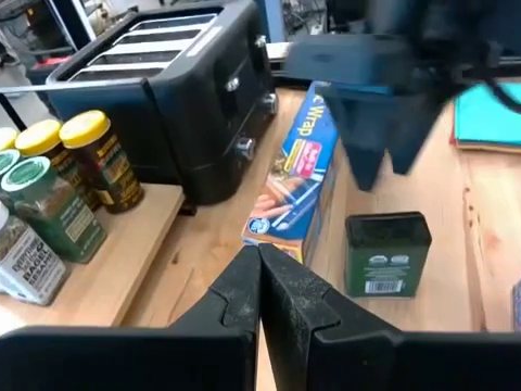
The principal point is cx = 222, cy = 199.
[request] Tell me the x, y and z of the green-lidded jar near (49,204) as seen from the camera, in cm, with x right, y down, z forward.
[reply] (-15.2, 0.6, 30.9)
